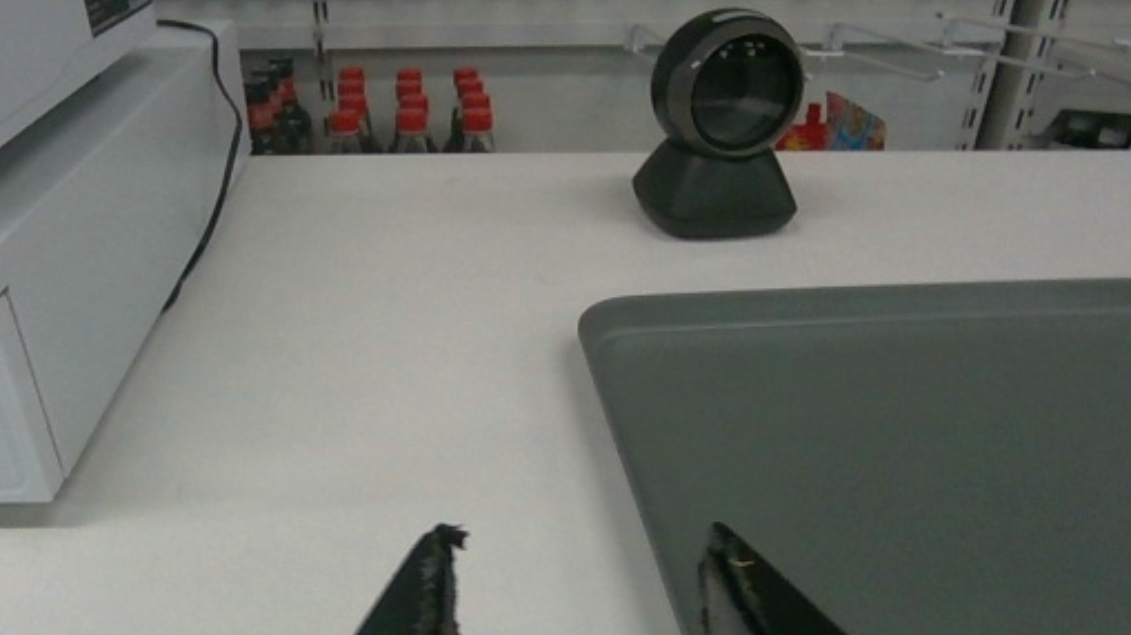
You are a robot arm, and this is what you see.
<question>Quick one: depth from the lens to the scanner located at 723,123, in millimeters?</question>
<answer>572mm</answer>
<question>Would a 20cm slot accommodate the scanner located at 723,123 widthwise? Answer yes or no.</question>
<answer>yes</answer>
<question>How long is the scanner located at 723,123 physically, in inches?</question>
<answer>5.5in</answer>
